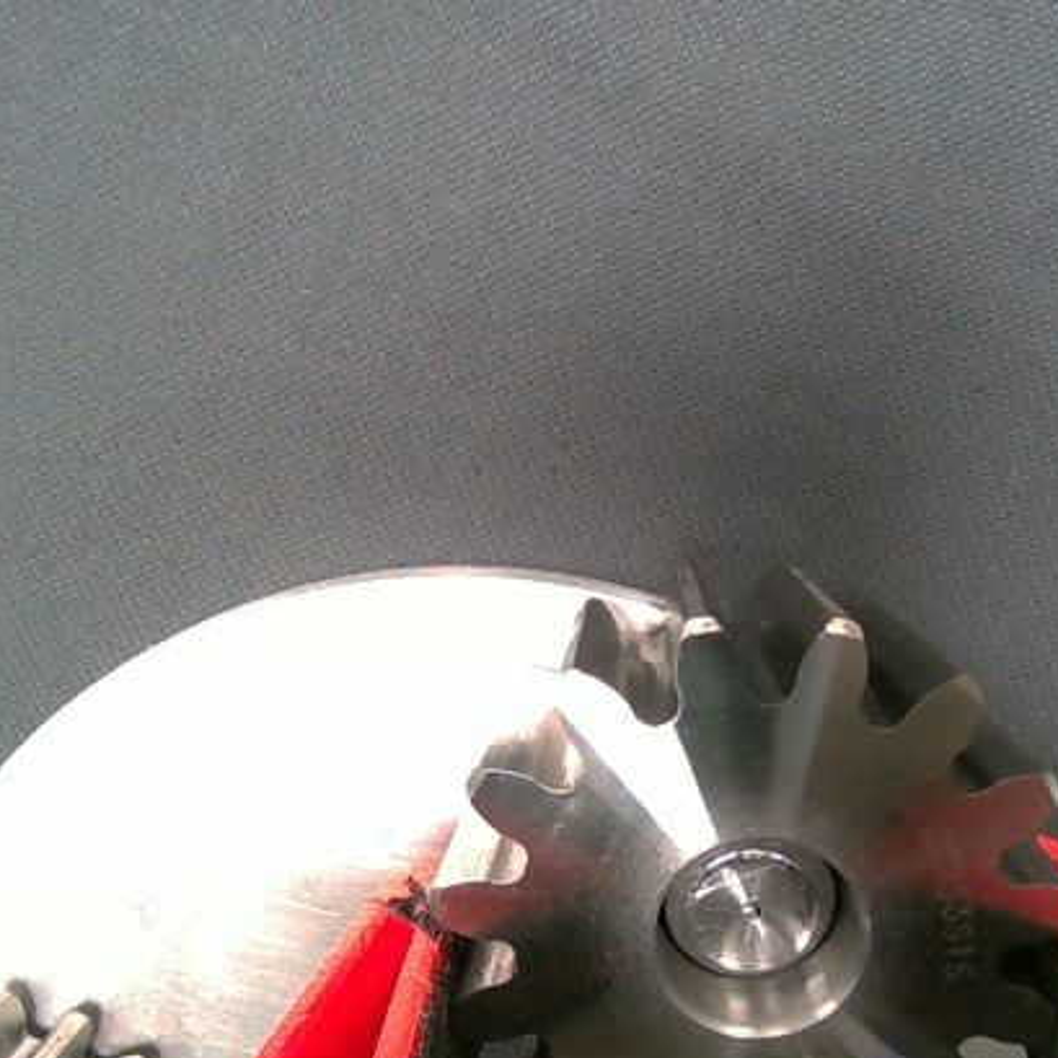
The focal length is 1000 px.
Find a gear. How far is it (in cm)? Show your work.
Position in the image: (754, 929)
Opposite edges: (504, 742), (966, 1037)
Size in pixels = sqrt((966 - 504)^2 + (1037 - 742)^2) = 548 px
Physical size: about 4.3 cm
Depth = focal length * physical size / size in pixels = 1000 * 4.3 / 548 = 7.8 cm
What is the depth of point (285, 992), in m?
0.110
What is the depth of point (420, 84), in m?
0.095
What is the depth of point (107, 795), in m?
0.105
